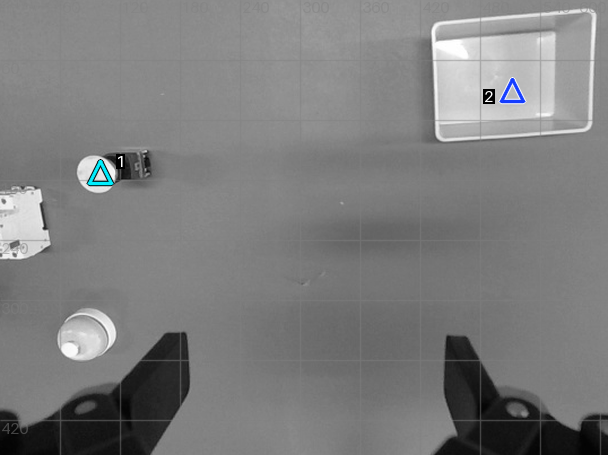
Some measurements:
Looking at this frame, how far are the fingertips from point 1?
I'd put it at 37.5 centimetres.
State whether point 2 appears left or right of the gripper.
Pretty sure it's right.
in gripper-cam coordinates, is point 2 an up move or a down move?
It's up.
